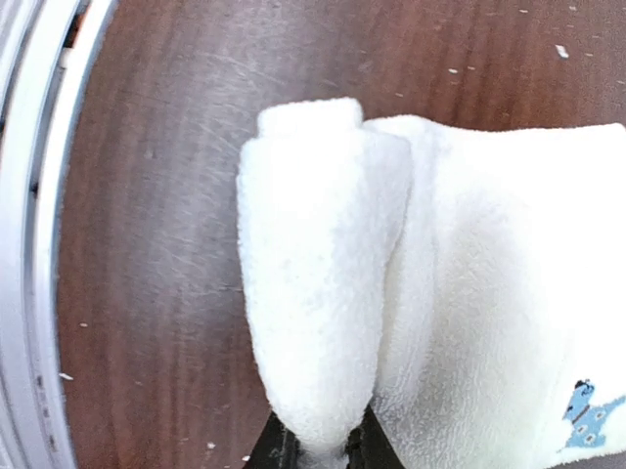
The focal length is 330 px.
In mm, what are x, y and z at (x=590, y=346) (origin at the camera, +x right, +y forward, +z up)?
(108, 95, -45)

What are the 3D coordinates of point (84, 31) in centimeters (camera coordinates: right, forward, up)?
(-8.4, 8.3, 7.2)

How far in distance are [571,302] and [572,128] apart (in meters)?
0.061

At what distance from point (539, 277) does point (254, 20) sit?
0.120 m

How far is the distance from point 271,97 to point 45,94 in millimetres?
88

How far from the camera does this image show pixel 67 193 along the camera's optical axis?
0.301ft

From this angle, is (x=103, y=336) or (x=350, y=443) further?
(x=103, y=336)

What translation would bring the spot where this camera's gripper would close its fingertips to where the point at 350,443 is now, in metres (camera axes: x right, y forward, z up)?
(0.006, -0.028, 0.007)

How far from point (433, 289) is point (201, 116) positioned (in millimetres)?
84

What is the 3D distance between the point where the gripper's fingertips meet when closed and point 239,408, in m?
0.031

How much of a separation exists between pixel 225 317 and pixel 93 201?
0.059m

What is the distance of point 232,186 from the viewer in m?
0.091

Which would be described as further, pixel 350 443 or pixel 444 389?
pixel 444 389

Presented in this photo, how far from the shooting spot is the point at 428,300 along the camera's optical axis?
3.60 inches

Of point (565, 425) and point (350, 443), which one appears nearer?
point (350, 443)

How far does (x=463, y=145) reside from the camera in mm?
88

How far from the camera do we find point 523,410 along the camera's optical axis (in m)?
0.098

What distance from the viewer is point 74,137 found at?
0.292 feet

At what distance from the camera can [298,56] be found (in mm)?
86

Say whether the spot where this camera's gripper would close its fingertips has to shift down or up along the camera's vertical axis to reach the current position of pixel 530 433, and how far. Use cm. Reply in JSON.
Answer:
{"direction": "down", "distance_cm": 2.8}

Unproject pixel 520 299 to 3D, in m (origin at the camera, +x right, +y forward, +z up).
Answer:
(0.066, 0.092, -0.022)

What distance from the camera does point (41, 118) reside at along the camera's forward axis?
88 mm

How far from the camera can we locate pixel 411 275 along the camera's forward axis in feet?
0.294

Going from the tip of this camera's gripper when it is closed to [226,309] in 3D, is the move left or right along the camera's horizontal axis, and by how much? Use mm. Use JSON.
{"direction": "left", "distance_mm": 29}

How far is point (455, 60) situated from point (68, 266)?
0.479 ft
